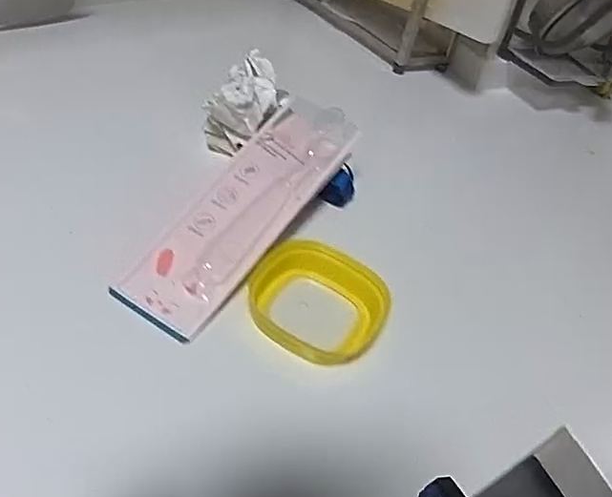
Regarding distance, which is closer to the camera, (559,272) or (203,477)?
(203,477)

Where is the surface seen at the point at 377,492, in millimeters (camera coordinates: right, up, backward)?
(36, -110, -250)

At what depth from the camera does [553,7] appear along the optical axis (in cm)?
53.2

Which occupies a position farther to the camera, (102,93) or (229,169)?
(102,93)

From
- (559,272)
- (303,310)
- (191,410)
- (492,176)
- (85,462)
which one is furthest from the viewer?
(492,176)

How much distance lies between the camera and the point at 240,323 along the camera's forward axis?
300mm

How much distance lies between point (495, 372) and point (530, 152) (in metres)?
0.298

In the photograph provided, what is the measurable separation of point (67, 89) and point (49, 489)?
1.085 feet

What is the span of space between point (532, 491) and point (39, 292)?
0.327 meters

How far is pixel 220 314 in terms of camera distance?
0.990 feet

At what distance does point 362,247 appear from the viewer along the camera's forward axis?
0.370m

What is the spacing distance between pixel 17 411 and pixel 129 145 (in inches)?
8.55

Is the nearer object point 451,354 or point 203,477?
point 203,477

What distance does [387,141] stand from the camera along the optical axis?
0.477m

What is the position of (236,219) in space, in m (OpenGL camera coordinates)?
(-0.039, 0.016, -0.327)

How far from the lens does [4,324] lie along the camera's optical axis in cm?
26.1

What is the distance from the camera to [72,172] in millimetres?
358

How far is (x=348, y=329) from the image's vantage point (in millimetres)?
317

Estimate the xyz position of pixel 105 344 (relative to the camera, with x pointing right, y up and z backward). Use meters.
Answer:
(-0.097, -0.046, -0.270)

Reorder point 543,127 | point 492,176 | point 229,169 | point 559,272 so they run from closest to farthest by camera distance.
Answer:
1. point 229,169
2. point 559,272
3. point 492,176
4. point 543,127

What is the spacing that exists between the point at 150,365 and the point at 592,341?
29.3 cm

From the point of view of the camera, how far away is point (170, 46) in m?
0.523

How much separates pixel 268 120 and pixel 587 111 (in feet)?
1.713
